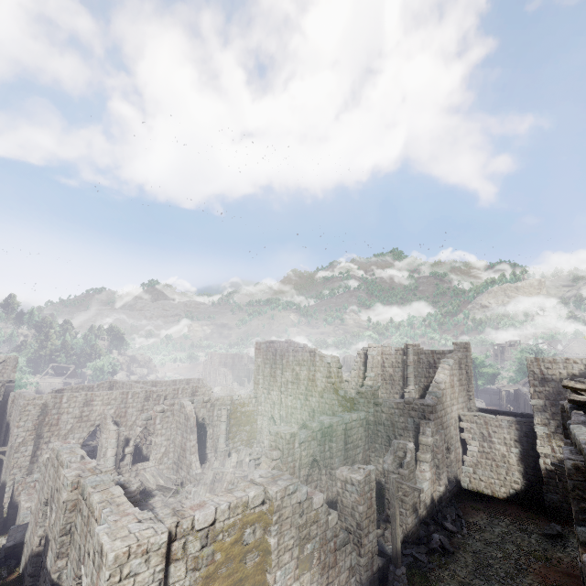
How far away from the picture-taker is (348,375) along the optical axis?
58.4 meters

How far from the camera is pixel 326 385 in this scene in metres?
27.8

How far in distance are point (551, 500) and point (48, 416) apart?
36735 millimetres

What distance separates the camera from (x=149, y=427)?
82.3ft

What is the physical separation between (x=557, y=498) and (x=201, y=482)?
79.9 feet

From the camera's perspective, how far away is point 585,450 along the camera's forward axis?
4.92m

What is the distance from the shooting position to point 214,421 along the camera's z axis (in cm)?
2947

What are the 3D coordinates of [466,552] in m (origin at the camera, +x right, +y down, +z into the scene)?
(9.26, 13.86, 15.64)

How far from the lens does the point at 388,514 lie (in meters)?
16.5

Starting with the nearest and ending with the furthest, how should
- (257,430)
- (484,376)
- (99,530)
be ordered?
(99,530), (257,430), (484,376)

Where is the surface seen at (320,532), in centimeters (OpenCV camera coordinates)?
(105, 927, 1134)

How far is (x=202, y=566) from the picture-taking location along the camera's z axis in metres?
8.01

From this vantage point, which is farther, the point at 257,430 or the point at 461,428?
the point at 257,430

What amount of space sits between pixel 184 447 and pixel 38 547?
1191 cm

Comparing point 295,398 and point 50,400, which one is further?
point 295,398

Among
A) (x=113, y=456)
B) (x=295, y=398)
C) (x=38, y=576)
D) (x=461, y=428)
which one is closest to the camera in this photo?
(x=38, y=576)

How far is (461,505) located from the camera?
2059 cm

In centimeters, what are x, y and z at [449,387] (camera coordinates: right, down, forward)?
(1283, 779, 2408)

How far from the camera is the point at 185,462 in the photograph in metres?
24.2

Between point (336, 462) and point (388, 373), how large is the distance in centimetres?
1600

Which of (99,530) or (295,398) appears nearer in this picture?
(99,530)

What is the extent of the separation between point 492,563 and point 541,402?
10.9m

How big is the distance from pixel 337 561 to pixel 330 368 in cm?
1643
